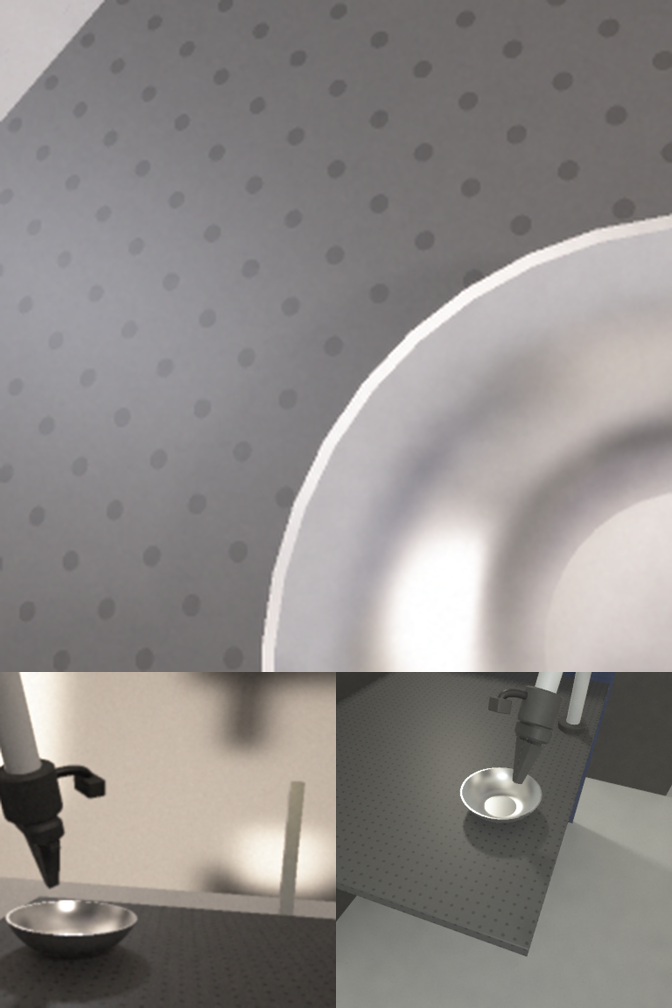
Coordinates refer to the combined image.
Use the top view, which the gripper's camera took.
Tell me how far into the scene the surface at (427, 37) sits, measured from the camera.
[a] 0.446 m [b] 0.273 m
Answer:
b
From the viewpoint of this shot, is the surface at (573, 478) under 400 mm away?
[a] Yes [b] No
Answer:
a
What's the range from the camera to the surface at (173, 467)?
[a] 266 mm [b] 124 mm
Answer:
a
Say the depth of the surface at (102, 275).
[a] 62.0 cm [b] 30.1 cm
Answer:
b
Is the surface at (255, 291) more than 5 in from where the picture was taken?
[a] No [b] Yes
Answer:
b
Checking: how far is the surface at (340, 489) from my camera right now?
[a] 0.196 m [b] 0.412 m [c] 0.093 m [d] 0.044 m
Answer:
a
